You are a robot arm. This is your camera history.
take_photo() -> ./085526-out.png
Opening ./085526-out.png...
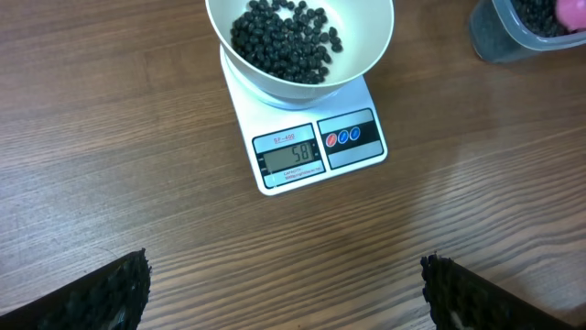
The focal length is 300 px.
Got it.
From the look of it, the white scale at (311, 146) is 0.318 metres from the camera.
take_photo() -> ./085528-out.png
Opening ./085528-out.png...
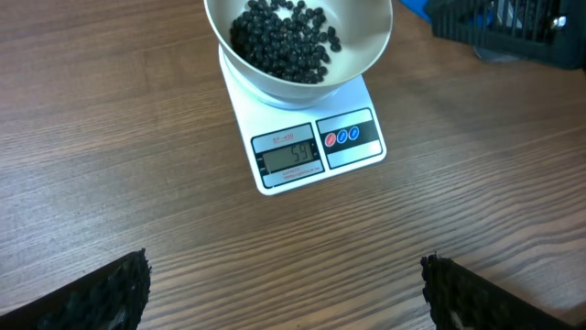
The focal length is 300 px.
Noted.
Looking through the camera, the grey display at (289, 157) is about 0.313 metres away.
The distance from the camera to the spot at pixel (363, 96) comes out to 0.338 metres.
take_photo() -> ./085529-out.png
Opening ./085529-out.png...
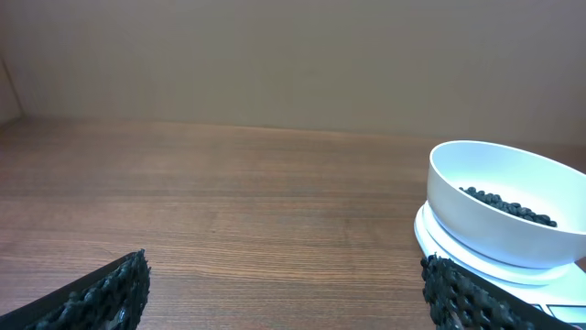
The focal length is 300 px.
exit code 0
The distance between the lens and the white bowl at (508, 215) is 0.238 metres.
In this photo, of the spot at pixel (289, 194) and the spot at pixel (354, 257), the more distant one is the spot at pixel (289, 194).
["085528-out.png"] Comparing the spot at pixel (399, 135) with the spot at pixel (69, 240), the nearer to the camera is the spot at pixel (69, 240).
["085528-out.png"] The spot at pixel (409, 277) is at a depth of 0.330 metres.
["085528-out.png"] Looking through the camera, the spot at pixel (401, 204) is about 0.345 metres away.
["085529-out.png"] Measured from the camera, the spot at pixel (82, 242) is 0.317 metres away.
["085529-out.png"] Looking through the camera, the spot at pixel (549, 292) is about 0.271 metres away.
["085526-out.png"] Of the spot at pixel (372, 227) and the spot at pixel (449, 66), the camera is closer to the spot at pixel (372, 227).
